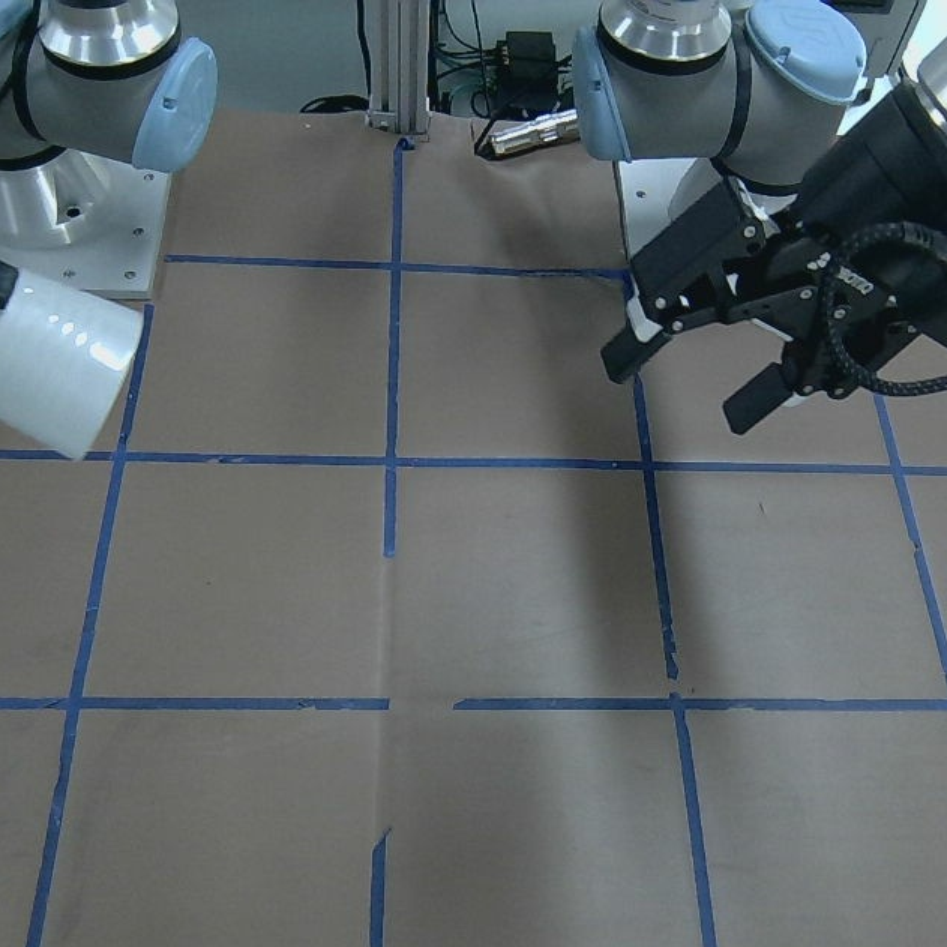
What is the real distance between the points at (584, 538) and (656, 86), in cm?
39.9
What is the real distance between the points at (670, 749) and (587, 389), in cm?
37.0
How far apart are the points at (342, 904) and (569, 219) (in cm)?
74.7
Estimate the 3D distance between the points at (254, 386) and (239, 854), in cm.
44.4
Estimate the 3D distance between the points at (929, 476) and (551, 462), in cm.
35.9
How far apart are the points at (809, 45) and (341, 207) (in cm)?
49.0
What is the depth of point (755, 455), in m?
0.991
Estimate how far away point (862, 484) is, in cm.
98.3
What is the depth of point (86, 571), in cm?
90.1
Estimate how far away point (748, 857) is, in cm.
80.4
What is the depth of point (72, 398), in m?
0.458
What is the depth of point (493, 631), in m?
0.889
